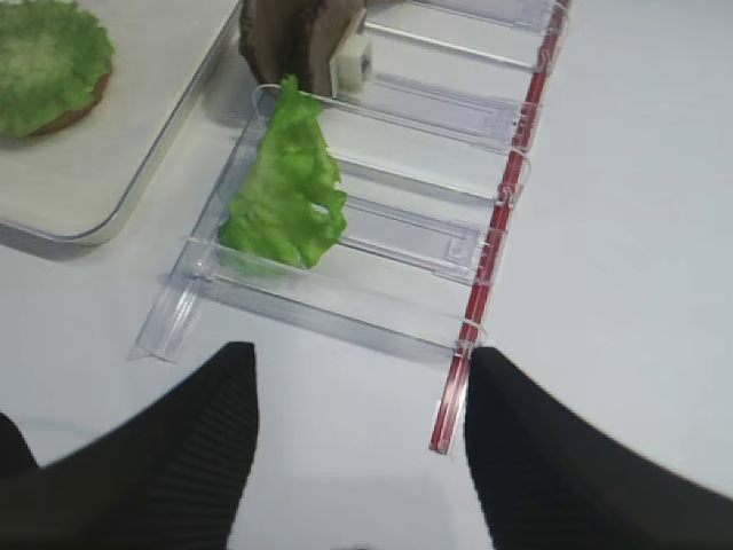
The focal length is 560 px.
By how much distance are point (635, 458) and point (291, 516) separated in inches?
9.89

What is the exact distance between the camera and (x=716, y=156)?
378 millimetres

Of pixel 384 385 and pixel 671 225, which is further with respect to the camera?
pixel 671 225

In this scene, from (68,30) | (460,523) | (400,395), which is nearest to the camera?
(460,523)

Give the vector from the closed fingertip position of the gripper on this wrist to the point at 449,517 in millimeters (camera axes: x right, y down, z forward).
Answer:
(42, 109, 168)

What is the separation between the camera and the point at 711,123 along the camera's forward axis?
390 mm

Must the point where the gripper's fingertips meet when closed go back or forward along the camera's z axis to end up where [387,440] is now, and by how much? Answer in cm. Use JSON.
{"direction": "forward", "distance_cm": 18.3}

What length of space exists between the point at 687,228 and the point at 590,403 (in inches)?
5.29

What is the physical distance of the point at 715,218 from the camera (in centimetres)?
36.0

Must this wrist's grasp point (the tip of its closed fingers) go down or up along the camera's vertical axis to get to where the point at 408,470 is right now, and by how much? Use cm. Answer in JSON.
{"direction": "down", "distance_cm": 8.8}

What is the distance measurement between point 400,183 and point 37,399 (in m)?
0.249

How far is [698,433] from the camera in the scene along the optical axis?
1.005ft

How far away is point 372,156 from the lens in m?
0.381

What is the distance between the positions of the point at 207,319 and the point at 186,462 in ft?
0.876

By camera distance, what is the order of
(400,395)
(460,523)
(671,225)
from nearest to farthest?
(460,523) < (400,395) < (671,225)

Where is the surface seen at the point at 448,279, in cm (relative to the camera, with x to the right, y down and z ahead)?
(4.8, 1.3, 34.4)

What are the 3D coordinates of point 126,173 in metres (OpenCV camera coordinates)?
(-0.161, -0.056, 0.373)

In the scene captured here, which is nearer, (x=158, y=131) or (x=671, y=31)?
(x=158, y=131)

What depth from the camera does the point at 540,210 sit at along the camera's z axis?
36.3cm

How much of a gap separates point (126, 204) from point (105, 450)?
30.8 cm

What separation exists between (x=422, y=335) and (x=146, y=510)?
27.3 centimetres

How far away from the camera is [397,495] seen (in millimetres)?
295

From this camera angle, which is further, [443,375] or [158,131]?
[158,131]

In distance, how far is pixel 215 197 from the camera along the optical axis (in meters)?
0.368

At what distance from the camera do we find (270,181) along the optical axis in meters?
0.299

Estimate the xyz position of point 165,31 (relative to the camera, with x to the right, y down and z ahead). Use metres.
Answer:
(-0.153, -0.169, 0.422)

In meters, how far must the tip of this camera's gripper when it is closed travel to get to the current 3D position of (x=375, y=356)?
0.205
